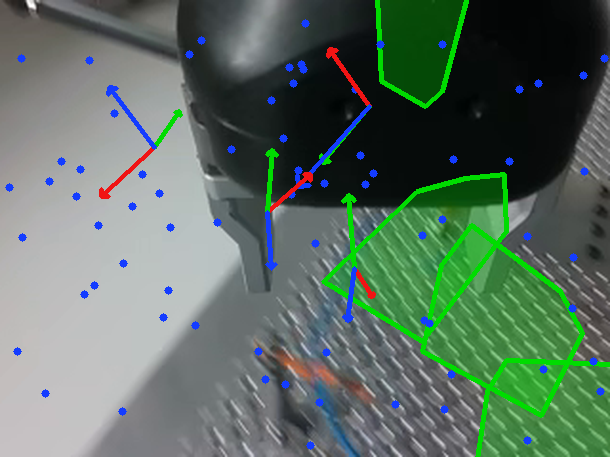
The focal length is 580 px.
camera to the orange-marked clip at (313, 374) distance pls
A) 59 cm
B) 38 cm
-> B
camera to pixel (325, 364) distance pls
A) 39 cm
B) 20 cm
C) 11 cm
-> A
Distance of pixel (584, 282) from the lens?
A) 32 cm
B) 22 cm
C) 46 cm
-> C
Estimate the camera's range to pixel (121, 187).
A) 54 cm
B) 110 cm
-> A
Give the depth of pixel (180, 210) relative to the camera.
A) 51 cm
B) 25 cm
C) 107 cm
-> A
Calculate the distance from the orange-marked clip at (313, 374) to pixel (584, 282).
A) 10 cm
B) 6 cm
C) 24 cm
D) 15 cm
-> C
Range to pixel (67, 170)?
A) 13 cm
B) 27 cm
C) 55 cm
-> C
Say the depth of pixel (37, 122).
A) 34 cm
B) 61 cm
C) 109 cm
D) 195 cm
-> B
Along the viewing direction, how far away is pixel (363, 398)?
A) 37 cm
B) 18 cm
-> A
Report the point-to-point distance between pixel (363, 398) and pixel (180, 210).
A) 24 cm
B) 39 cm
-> A
